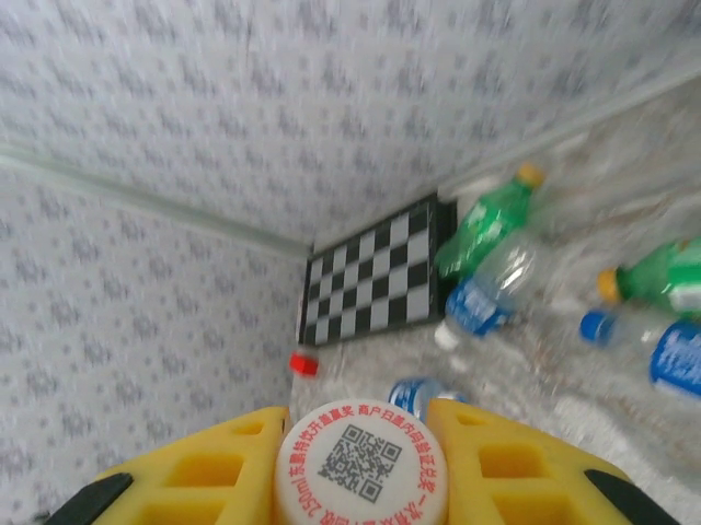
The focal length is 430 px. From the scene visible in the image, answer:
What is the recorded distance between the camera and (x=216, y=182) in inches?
30.31

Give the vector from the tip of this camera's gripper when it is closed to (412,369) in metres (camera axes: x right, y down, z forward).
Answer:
(0.084, 0.114, 0.508)

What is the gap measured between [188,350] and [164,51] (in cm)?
54.3

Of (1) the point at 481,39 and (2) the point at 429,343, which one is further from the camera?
(2) the point at 429,343

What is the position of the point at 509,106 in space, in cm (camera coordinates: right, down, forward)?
(19.1, -18.9, 51.4)

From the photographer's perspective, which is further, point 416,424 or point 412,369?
point 412,369

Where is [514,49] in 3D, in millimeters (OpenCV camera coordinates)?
(167, -220, 437)

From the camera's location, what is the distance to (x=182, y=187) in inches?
31.55

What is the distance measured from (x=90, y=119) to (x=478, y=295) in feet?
1.966

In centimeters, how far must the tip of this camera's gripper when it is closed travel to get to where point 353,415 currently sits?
1.9

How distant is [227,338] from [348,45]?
0.623 m

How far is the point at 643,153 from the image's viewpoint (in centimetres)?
41.7

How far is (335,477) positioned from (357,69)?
1.605 feet

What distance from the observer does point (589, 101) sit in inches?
19.19

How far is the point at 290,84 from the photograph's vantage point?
0.517 m

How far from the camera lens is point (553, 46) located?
428 millimetres

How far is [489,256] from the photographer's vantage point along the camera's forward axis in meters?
0.470

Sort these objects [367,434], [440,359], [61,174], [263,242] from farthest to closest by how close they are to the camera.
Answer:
1. [263,242]
2. [61,174]
3. [440,359]
4. [367,434]

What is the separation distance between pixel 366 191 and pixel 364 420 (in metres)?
0.691

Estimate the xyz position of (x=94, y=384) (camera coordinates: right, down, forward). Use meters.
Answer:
(-0.439, 0.208, 0.723)

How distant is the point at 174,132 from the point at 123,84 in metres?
0.101

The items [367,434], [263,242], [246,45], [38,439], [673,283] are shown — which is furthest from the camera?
[263,242]

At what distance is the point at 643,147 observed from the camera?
1.373ft

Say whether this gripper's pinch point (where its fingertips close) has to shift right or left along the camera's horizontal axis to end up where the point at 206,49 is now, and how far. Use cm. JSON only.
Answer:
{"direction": "left", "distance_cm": 16.5}

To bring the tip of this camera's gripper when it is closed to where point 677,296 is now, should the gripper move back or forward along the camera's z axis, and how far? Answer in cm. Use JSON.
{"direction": "forward", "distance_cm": 22.2}

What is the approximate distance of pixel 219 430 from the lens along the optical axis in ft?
0.258
